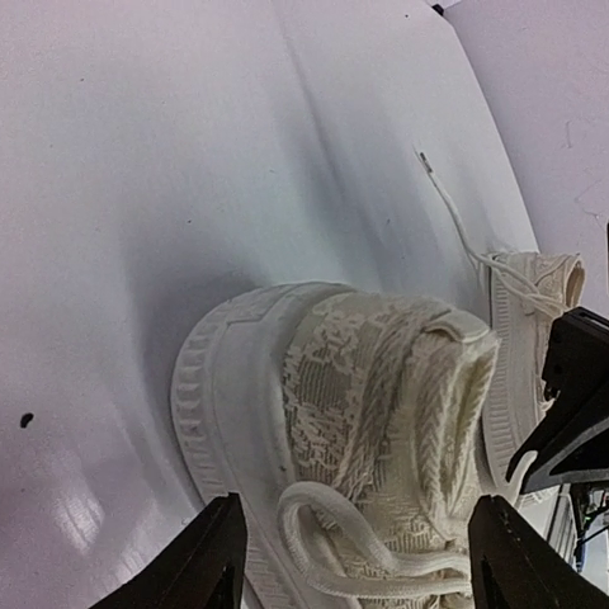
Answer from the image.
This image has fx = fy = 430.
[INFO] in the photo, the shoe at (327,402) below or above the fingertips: above
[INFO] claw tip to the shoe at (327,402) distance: 0.029 m
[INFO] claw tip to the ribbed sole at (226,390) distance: 0.047 m
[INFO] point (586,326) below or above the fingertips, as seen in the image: above
